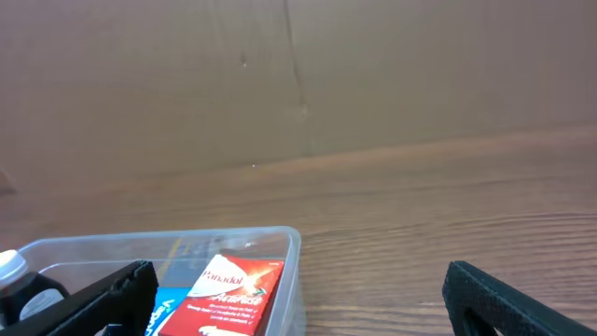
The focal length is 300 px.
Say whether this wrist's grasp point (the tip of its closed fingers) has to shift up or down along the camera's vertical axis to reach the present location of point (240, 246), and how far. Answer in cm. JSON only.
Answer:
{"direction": "down", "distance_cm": 4.1}

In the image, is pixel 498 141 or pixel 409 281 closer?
pixel 409 281

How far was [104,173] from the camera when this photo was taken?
752 mm

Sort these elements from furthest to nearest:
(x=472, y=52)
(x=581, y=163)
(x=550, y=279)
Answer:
(x=472, y=52)
(x=581, y=163)
(x=550, y=279)

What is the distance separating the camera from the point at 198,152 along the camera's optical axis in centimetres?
68.8

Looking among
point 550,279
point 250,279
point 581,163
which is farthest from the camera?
point 581,163

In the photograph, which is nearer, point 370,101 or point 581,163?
point 581,163

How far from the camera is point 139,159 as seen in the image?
72.0 centimetres

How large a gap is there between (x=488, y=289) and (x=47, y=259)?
430mm

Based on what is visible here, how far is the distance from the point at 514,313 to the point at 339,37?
55.2 cm

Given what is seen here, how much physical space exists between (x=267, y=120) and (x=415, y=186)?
12.63 inches

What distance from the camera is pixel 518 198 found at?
39.2 centimetres

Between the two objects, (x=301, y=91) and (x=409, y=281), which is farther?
(x=301, y=91)

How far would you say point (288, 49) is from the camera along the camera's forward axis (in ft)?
1.865

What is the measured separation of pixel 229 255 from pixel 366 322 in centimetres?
14.3

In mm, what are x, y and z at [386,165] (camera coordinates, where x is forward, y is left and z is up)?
(549, -165, 2)

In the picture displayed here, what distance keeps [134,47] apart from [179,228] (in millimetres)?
384

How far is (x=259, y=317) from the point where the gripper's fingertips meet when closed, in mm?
149

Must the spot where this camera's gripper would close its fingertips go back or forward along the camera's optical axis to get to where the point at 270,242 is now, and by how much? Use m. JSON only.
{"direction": "forward", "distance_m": 0.179}

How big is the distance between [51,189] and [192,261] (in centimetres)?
73.9

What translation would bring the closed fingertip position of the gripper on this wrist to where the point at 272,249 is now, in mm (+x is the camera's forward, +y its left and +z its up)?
(183, 21, -41)

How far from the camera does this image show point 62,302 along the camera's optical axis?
67 millimetres

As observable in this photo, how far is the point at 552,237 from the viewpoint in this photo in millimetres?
324

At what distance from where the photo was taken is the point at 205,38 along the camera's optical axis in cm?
58.2

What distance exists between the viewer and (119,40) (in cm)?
60.6

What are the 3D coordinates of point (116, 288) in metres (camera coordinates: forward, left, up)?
(0.077, 0.046, -0.031)

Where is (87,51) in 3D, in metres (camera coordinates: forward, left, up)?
(0.626, 0.436, 0.240)
